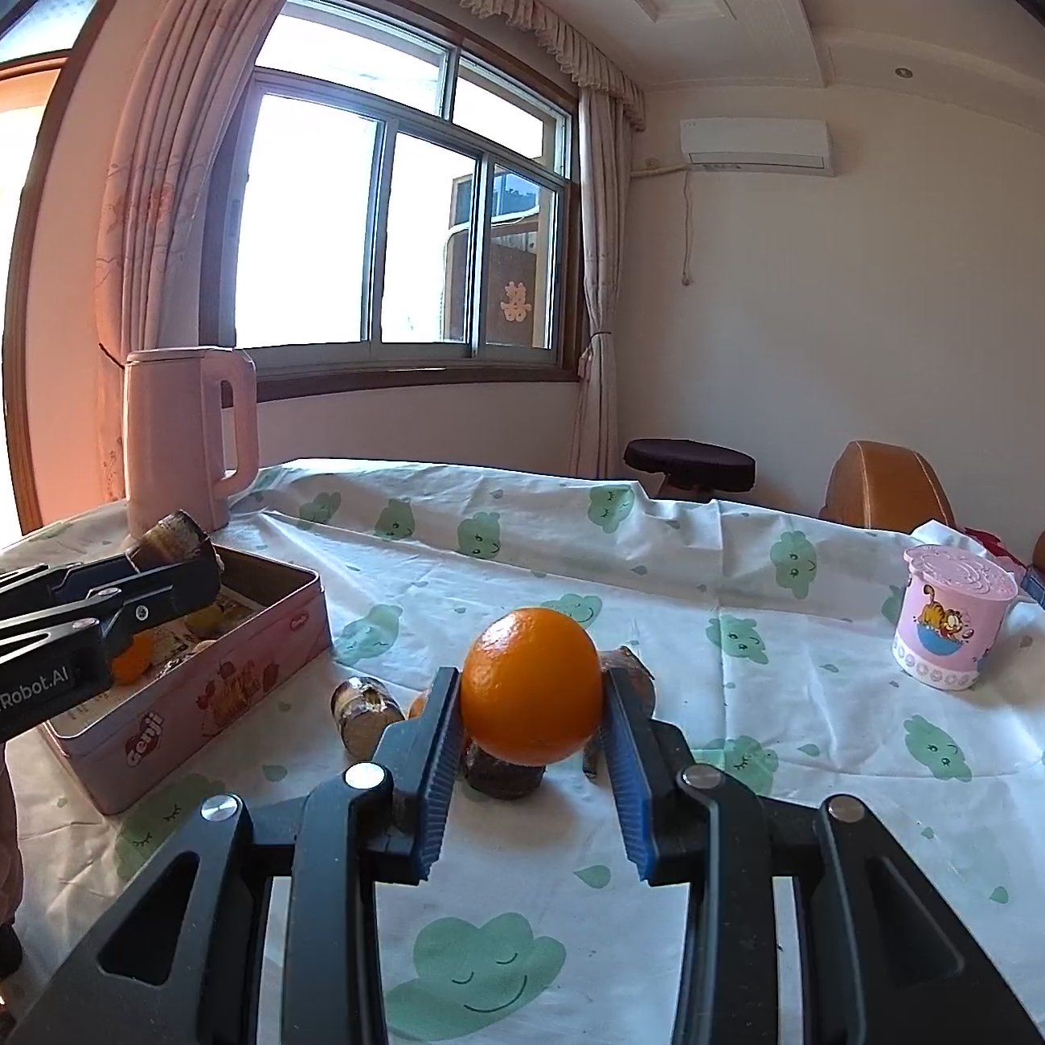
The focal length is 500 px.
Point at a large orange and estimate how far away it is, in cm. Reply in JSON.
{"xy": [530, 684], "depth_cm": 10.3}
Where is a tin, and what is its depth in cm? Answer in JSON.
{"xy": [199, 699], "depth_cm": 20.2}
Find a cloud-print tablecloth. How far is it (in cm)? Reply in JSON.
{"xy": [802, 723], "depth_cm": 24.2}
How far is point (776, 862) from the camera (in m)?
0.061
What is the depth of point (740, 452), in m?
2.278
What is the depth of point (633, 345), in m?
2.438
